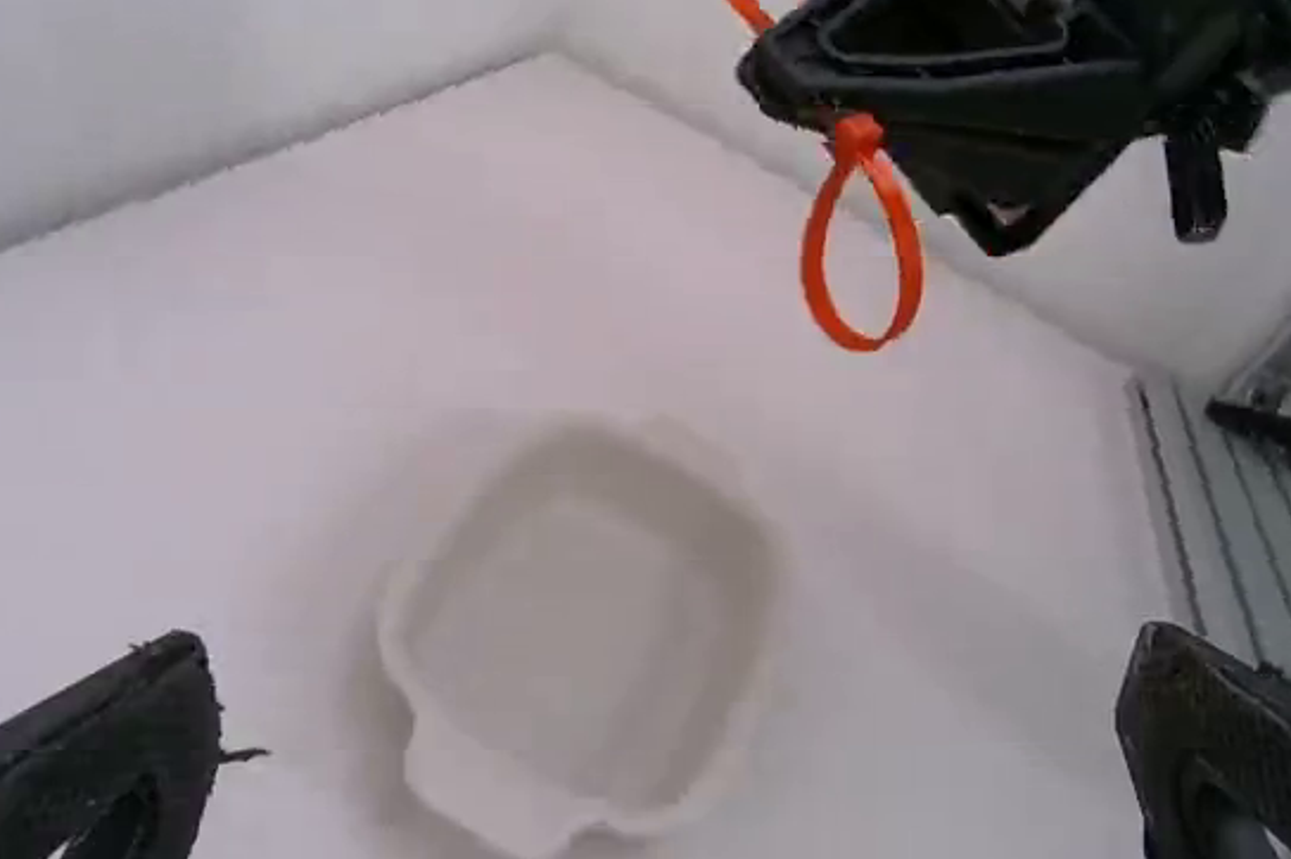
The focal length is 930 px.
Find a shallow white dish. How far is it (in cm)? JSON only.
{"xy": [575, 641], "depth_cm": 40.0}
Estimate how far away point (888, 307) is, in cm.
82.0
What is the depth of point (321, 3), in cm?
60.7
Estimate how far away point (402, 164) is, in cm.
67.6
